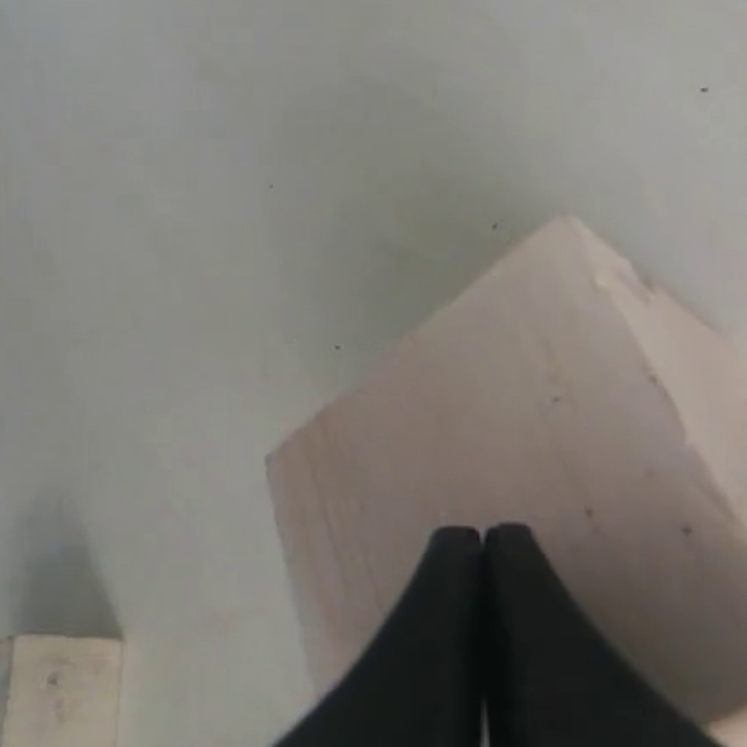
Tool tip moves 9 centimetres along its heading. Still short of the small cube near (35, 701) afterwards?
yes
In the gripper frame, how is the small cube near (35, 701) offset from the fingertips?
The hand-frame displacement from the fingertips to the small cube near (35, 701) is 145 millimetres left, 133 millimetres down and 128 millimetres forward.
